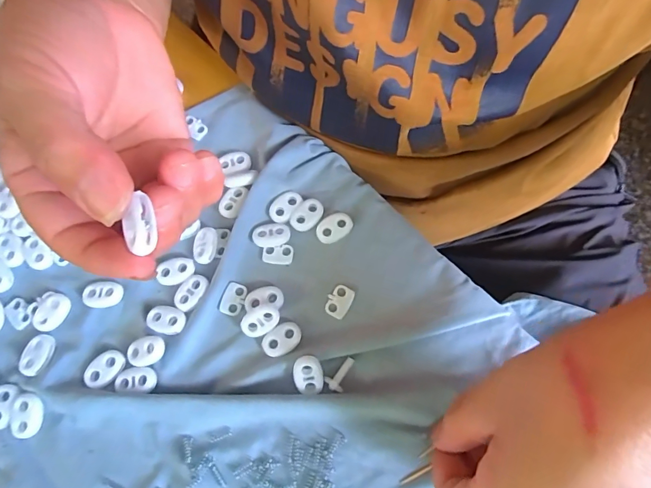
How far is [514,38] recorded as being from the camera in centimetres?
16.7

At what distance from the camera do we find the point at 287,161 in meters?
0.246

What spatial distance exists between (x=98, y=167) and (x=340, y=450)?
0.171 meters

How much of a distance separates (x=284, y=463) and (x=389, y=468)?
0.054 metres

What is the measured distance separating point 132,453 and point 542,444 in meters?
0.195

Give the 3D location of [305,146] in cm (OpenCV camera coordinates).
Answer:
(-1.3, -6.1, 24.7)

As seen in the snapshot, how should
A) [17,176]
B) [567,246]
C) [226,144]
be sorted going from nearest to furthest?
[17,176]
[226,144]
[567,246]

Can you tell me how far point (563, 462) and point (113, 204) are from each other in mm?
165

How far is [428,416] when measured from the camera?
0.202 meters

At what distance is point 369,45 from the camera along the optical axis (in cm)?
18.1

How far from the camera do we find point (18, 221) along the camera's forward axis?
0.242 m

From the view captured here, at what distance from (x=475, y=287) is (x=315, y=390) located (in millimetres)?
106

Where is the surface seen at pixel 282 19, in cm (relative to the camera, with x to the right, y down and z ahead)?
(-2.1, -10.9, 19.2)

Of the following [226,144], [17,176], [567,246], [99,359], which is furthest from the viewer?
[567,246]

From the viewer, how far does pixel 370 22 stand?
0.179m

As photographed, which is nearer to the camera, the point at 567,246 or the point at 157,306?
the point at 157,306

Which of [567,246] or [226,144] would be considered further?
[567,246]

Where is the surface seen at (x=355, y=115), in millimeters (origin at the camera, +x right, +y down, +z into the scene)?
(16, -70, 216)

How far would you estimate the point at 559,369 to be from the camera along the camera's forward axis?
134mm

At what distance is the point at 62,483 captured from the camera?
20.4 centimetres

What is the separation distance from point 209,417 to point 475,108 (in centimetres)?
20.7

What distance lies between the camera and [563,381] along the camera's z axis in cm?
13.1

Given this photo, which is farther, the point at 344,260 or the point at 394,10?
the point at 344,260
